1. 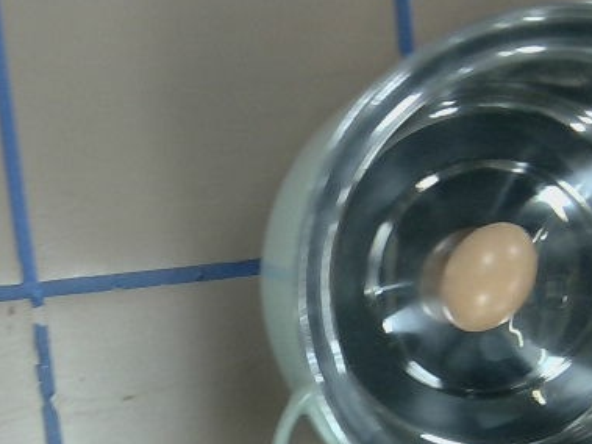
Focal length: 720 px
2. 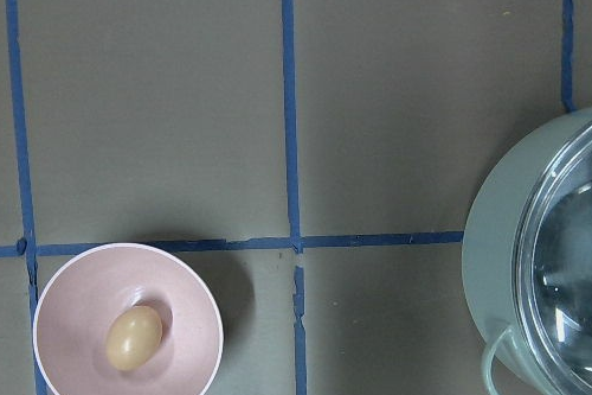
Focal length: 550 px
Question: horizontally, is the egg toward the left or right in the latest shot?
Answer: Left

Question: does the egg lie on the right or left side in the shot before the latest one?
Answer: Right

